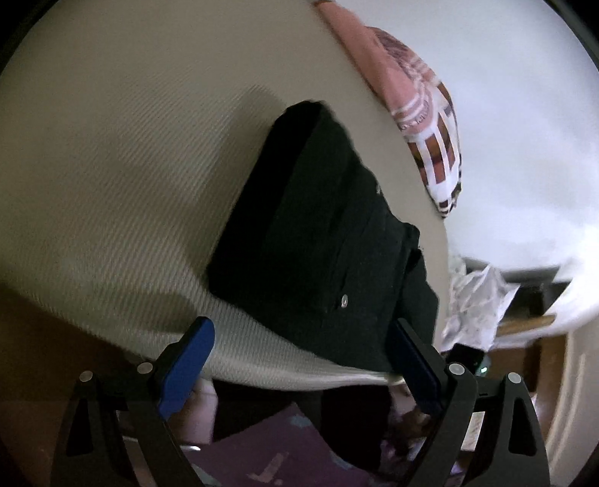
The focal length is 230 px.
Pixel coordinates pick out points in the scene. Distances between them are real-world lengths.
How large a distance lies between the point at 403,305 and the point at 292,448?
256mm

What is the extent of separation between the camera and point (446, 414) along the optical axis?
0.044 metres

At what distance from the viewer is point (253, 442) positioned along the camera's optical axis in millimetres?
137

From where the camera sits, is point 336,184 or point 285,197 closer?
point 285,197

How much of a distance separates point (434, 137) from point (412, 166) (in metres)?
0.094

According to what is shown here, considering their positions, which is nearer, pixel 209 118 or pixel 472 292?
pixel 209 118

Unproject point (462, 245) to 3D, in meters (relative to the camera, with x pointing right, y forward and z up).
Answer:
(0.885, 1.048, 0.002)

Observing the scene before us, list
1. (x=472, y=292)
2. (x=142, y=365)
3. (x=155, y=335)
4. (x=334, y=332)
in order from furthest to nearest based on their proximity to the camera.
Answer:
1. (x=472, y=292)
2. (x=334, y=332)
3. (x=155, y=335)
4. (x=142, y=365)

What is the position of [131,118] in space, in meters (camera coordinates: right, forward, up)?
(-0.096, 0.094, 0.073)

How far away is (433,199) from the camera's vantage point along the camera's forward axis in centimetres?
63.3

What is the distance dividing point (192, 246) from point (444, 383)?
13.7 centimetres

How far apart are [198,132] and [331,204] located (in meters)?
0.099

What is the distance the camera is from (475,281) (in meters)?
1.082

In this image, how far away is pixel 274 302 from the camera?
12.2cm

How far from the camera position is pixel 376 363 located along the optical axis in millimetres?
222

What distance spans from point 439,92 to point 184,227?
0.685 meters

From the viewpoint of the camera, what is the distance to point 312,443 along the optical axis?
159mm

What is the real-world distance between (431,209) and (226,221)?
655 mm

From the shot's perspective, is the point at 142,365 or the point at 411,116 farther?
the point at 411,116

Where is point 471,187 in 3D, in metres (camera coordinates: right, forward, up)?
(0.680, 0.724, 0.231)

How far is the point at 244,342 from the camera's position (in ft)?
0.465

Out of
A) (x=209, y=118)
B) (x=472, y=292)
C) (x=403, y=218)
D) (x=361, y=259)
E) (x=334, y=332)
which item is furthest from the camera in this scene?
(x=472, y=292)

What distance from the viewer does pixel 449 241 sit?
106.4 cm
